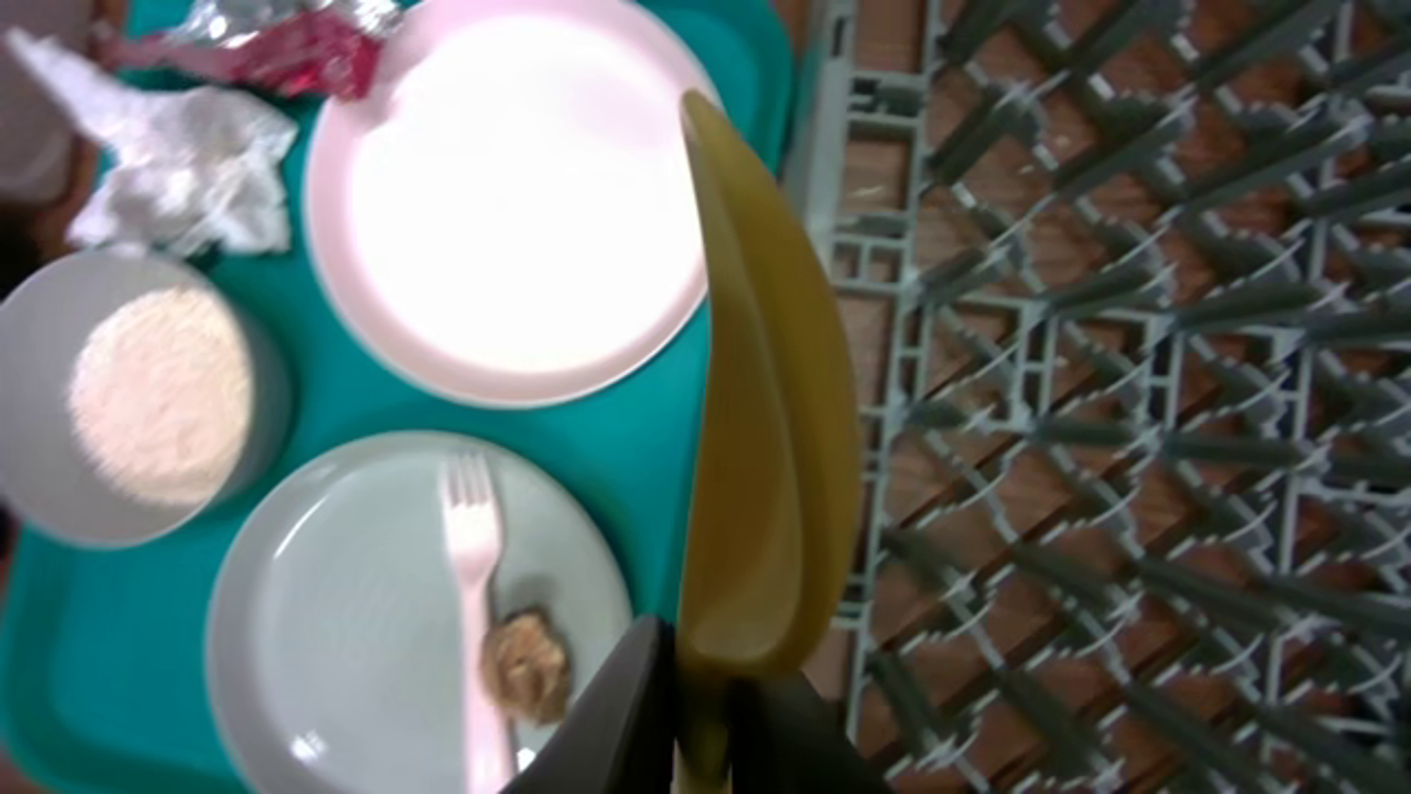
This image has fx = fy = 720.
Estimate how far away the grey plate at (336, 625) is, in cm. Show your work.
Actual size: about 18.3 cm
Edges: (210, 613), (629, 613)
Size in pixels = 629 - 210 = 419 px
Distance from the camera = focal length * actual size / size in pixels = 720 * 18.3 / 419 = 31.4 cm
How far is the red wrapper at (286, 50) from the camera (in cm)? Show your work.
Actual size: about 11.1 cm
Edges: (116, 43), (380, 54)
Size in pixels = sqrt((380 - 116)^2 + (54 - 43)^2) = 264 px
Distance from the camera = focal length * actual size / size in pixels = 720 * 11.1 / 264 = 30.3 cm
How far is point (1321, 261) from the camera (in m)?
0.295
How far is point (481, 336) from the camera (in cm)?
32.1
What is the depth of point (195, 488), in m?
0.317
